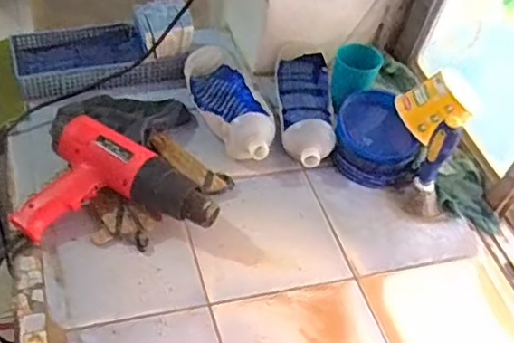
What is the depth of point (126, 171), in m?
0.792
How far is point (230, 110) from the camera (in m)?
0.930
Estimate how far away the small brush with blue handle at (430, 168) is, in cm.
83.8
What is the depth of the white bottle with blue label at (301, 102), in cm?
97.1
